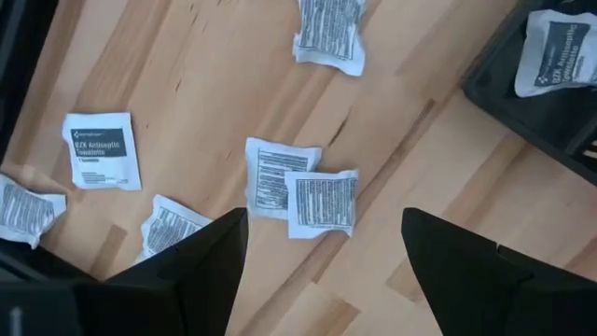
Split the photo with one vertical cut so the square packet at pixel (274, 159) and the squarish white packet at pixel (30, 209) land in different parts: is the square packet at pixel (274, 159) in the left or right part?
Right
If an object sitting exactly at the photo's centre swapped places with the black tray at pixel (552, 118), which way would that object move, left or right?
Right
